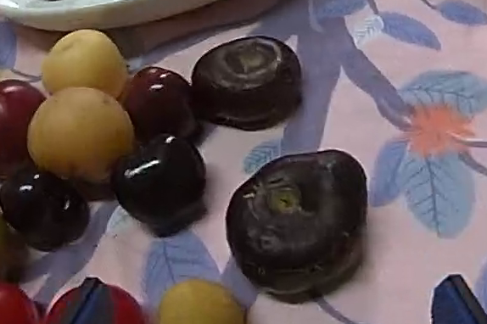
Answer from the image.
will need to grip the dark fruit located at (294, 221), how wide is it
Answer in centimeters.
About 4.3 cm
